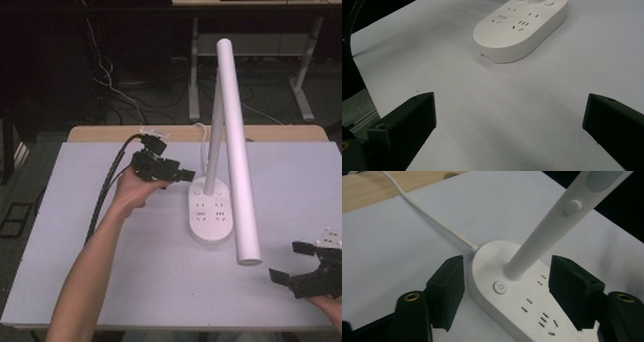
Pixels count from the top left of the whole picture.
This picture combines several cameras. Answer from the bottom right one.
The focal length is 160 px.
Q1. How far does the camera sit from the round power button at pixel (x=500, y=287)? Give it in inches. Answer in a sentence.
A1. The camera is separated from the round power button at pixel (x=500, y=287) by 6.8 inches.

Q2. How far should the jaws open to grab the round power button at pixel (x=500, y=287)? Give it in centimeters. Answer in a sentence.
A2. Width-wise, the round power button at pixel (x=500, y=287) comes in at 1.6 centimeters.

